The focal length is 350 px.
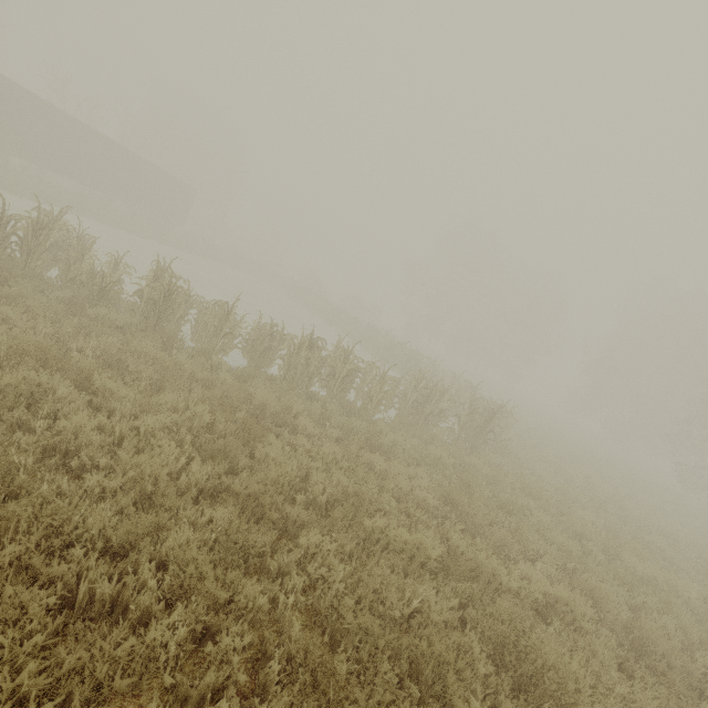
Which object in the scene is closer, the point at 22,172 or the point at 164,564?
the point at 164,564

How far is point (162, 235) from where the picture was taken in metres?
29.0

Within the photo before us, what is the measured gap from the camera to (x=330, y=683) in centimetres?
271

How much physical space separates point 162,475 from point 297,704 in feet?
8.05

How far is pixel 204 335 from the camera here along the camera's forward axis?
9.87 metres

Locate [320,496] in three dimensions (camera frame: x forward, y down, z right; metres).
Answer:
(5.21, 2.09, -0.50)

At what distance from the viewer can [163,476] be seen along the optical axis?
3656 millimetres

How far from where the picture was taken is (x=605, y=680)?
4129 millimetres

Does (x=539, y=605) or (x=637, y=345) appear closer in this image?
(x=539, y=605)

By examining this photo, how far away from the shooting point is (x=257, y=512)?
4.54 metres

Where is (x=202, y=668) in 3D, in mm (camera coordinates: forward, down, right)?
(2654, 2360, -1132)

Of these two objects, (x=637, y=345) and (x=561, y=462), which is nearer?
(x=561, y=462)

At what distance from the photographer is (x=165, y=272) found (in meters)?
8.83

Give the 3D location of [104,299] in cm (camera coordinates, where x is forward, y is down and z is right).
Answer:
(809, -125, -570)

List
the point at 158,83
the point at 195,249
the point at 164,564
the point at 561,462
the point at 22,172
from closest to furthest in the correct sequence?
the point at 164,564 → the point at 561,462 → the point at 22,172 → the point at 195,249 → the point at 158,83

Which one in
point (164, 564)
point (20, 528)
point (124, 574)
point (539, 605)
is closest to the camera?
point (20, 528)

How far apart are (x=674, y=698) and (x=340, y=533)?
4434 mm

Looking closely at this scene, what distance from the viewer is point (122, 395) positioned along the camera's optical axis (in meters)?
5.16

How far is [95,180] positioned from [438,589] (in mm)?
32928

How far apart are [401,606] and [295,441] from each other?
3.30 metres
